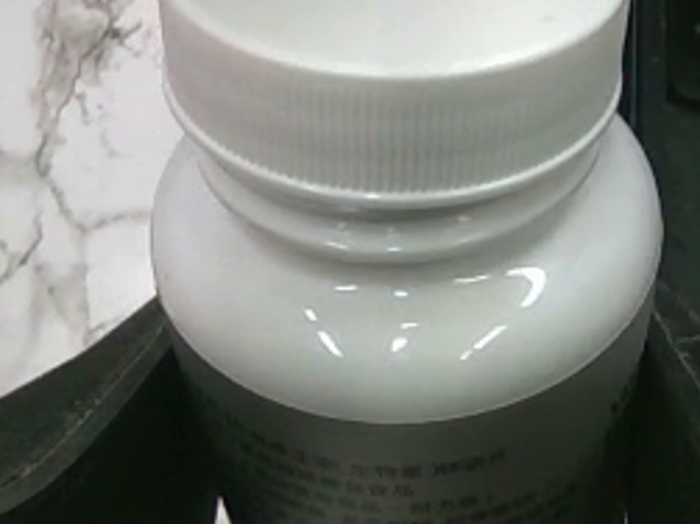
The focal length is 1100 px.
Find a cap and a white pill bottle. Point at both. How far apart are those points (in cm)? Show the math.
Cap: pixel (389, 26), depth ≈ 7.9 cm
White pill bottle: pixel (405, 291), depth ≈ 8.8 cm
Difference in the image plane ≈ 2.0 cm
Depth difference = 8.8 - 7.9 = 0.9 cm
Total distance = √(difference in the image plane² + depth difference²) = √(2.0² + 0.9²) = 2.2 cm
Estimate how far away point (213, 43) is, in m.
0.079
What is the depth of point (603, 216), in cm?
9.7
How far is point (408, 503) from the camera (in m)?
0.099
